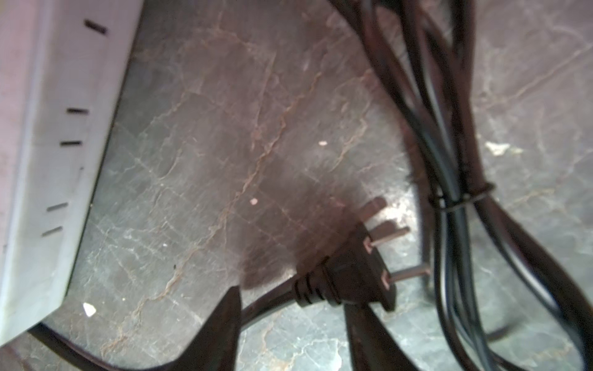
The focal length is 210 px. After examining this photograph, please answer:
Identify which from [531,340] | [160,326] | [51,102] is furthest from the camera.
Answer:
[160,326]

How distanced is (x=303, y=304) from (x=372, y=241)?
41 mm

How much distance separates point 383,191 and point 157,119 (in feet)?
0.33

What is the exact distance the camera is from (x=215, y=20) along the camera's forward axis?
7.9cm

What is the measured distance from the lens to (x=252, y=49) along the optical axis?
8.0 centimetres

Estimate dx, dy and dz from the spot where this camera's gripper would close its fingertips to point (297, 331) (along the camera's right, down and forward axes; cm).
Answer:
(0.2, 2.0, 1.0)

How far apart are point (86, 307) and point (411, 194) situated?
18.7 cm

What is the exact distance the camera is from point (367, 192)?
3.35 inches

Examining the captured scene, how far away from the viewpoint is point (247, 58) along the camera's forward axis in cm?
8.1

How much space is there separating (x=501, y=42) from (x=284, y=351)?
15.1 centimetres

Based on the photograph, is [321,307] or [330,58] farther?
[321,307]

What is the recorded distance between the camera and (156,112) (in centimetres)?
9.0

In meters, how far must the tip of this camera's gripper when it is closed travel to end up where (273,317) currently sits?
0.02

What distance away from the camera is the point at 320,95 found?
0.08 meters

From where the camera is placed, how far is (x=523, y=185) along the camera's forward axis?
0.247 ft

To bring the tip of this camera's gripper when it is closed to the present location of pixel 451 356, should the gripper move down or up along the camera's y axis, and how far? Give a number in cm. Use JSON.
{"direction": "down", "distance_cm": 2.4}

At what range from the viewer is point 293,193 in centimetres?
9.0

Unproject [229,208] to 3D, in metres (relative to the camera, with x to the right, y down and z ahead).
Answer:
(-0.029, 0.011, 0.096)

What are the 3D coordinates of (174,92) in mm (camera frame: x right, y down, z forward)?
(-50, -35, 87)

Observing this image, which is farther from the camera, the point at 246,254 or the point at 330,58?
the point at 246,254

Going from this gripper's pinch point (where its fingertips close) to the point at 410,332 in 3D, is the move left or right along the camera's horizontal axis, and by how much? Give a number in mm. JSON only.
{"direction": "right", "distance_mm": 54}

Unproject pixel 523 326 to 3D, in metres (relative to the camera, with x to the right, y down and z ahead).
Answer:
(0.096, 0.056, 0.086)

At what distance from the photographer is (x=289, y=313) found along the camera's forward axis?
0.10 metres

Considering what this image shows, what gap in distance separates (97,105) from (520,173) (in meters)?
0.16

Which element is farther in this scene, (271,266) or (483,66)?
(271,266)

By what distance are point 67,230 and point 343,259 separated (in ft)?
0.41

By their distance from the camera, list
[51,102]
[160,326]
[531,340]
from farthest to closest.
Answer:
[160,326] → [531,340] → [51,102]
